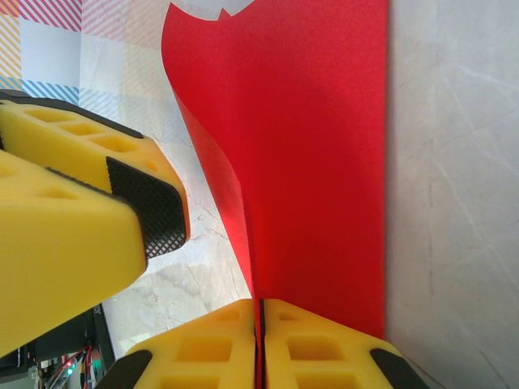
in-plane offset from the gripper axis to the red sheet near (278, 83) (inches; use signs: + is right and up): 0.2, 2.4
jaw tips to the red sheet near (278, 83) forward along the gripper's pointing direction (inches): 1.3
